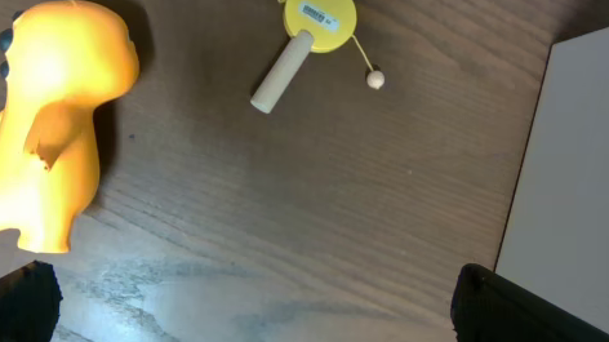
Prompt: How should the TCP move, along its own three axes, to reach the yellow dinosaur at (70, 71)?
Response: Move the gripper 93 mm to the left, 8 mm up and 139 mm forward.

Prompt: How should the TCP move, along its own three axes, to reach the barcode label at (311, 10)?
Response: Move the gripper 41 mm to the right, 26 mm up and 218 mm forward.

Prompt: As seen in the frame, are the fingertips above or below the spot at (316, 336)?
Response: In the frame, the fingertips are above the spot at (316, 336).

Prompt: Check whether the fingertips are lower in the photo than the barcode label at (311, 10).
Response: Yes.

